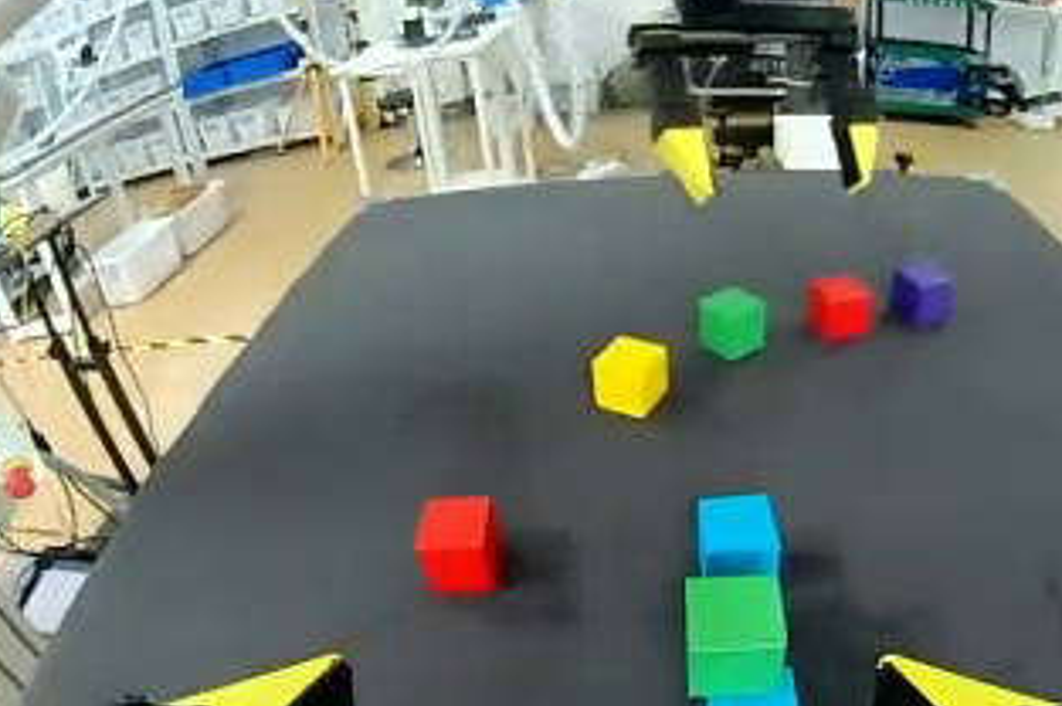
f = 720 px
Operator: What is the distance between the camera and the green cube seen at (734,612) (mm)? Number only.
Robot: 218
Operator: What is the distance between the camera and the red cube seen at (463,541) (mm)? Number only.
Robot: 288
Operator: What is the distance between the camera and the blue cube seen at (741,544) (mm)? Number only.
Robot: 279
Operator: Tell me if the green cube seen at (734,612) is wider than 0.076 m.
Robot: No.
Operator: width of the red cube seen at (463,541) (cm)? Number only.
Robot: 3.6
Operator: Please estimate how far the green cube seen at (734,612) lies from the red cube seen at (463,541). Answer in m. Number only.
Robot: 0.124
